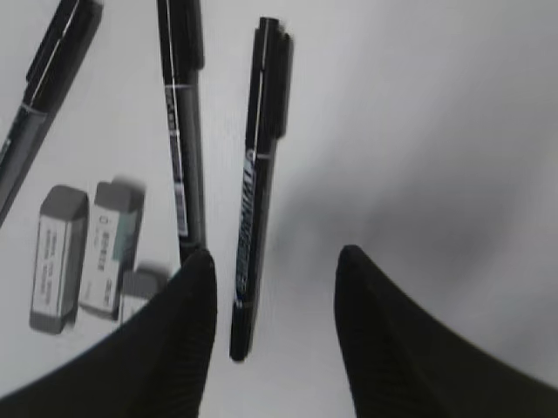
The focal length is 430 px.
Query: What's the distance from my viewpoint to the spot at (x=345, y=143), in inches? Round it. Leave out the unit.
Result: 7
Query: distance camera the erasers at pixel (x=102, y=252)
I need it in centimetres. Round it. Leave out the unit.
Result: 18
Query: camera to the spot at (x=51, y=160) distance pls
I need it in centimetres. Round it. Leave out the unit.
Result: 18
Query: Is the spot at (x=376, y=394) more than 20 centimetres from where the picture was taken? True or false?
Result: False.
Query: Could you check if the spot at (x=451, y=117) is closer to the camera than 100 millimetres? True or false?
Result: False.
